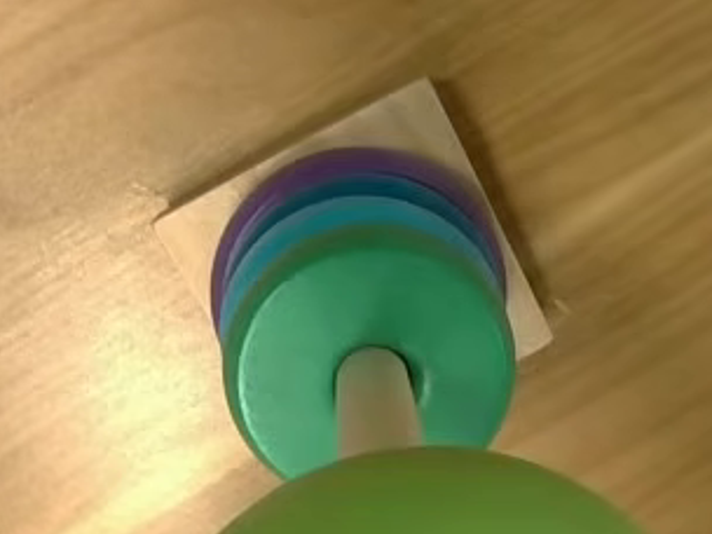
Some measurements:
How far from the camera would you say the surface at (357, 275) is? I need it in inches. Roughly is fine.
about 7 in
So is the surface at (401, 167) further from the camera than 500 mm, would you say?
no
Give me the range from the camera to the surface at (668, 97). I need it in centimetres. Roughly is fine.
about 27 cm
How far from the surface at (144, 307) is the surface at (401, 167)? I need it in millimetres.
about 94 mm
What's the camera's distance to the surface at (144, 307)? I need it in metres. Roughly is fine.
about 0.28 m
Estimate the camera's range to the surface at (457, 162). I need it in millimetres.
about 249 mm
